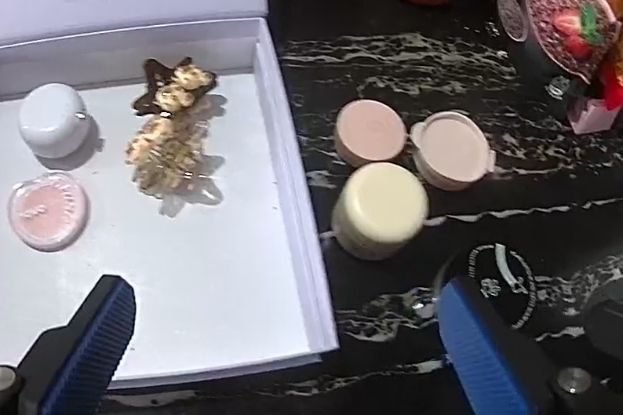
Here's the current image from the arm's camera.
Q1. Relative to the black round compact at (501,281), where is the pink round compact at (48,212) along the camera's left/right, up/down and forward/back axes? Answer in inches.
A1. Left by 11.6 inches, up by 1.8 inches and forward by 0.0 inches.

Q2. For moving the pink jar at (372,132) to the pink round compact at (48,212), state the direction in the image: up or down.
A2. Down.

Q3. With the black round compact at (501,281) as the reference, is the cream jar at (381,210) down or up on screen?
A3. Up.

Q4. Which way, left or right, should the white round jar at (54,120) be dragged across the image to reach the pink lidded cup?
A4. Right.

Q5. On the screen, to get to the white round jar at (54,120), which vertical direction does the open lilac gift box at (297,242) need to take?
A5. Up.

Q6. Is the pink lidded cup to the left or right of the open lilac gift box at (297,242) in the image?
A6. Right.

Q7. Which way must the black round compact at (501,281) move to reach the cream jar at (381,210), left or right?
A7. Left.

